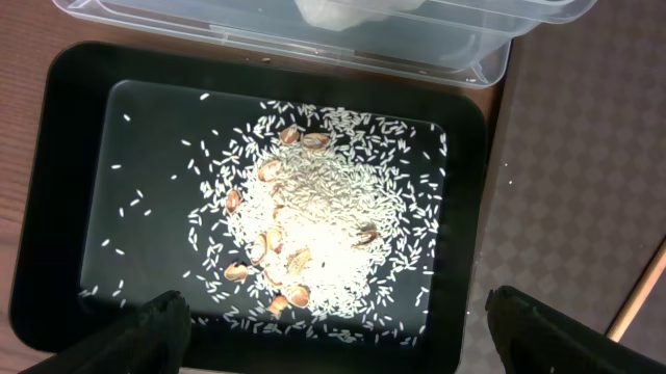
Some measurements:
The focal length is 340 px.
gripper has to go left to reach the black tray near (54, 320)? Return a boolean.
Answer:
True
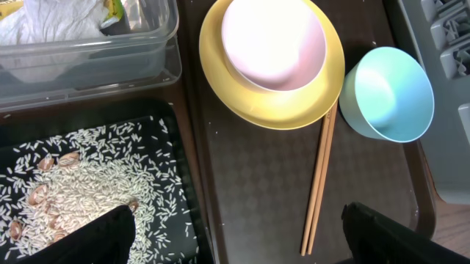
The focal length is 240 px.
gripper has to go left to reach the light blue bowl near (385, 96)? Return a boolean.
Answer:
False
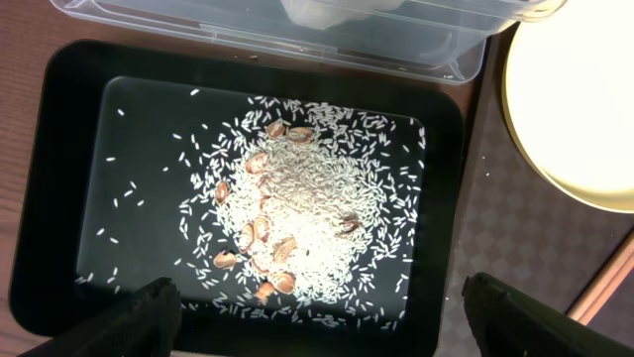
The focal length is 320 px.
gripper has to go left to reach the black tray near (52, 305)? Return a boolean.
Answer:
True
